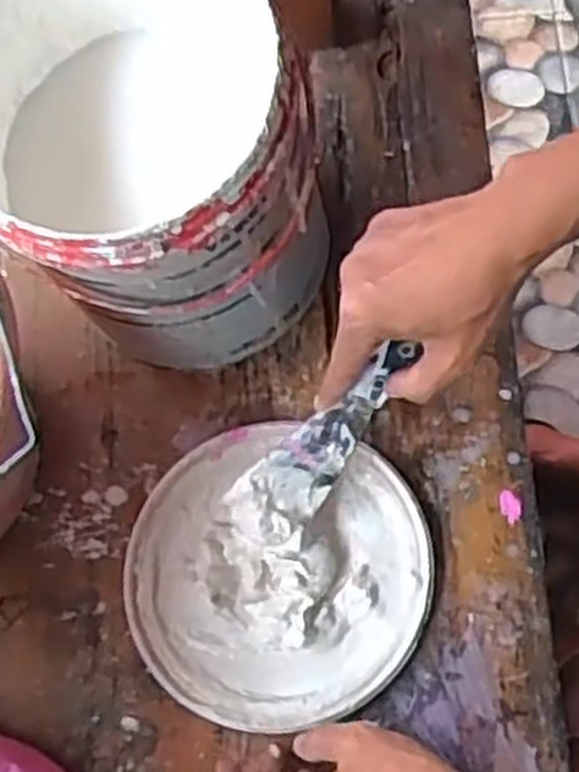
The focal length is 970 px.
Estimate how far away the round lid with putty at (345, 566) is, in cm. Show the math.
Endpoints: (278, 420), (278, 734)
Actual size ≈ 18.5 cm
Size in the image = 734 − 420 = 314 px
Distance = focal length × actual size / size in the image = 970 × 18.5 / 314 = 57.1 cm
